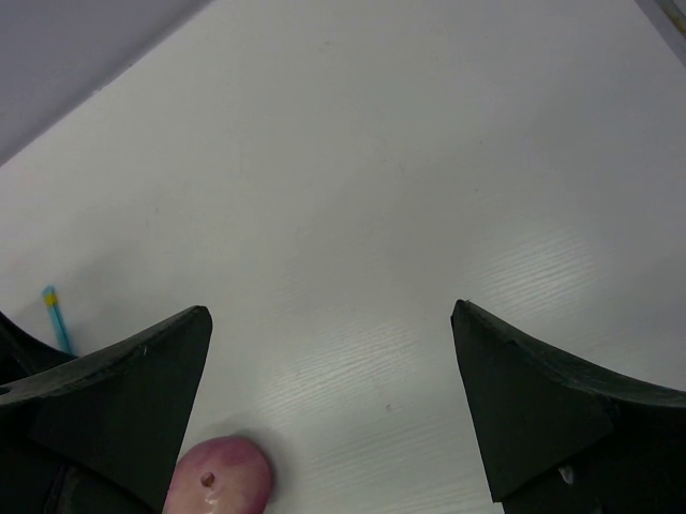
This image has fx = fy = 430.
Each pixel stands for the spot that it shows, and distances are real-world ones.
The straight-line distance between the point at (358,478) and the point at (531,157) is 274 mm.
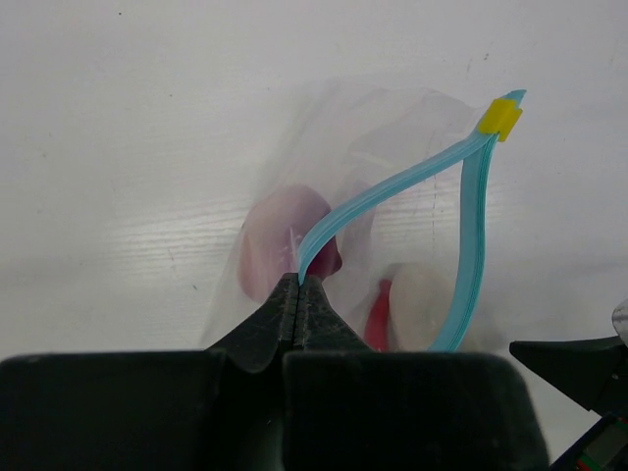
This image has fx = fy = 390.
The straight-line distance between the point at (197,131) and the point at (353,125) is 123 mm.
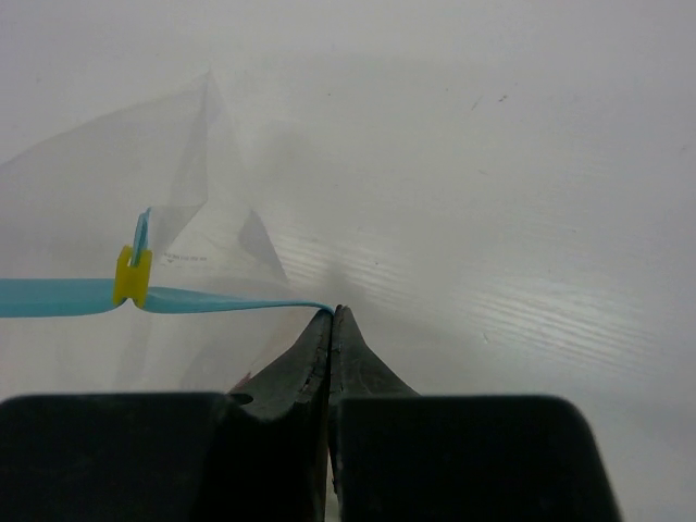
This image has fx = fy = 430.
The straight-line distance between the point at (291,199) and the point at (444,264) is 111 mm.
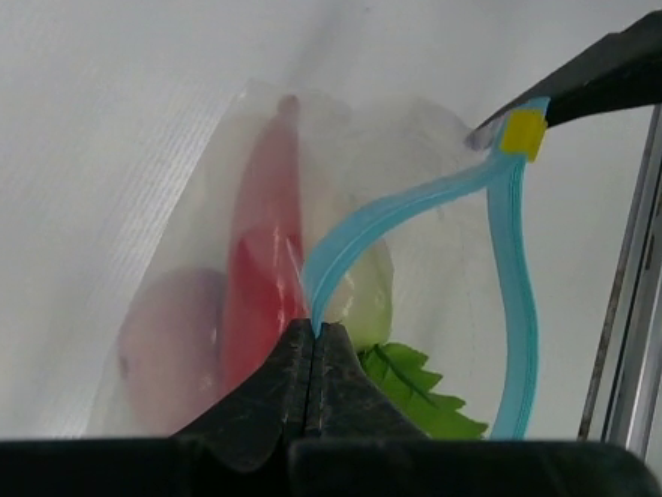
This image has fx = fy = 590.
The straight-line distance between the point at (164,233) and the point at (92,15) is 135 mm.
